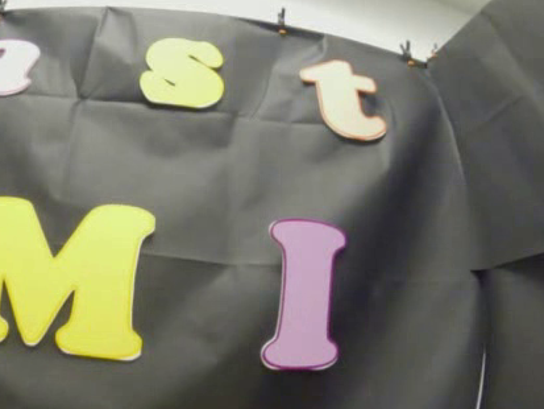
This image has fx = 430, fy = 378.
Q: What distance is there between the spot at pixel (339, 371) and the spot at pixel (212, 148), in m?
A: 0.563 metres
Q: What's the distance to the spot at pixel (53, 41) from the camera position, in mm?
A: 926 millimetres
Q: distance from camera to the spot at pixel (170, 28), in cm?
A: 106.4 centimetres
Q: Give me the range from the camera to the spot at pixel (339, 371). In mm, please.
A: 741 millimetres
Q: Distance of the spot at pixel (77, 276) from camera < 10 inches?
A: No
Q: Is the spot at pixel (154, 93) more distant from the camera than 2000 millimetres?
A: No
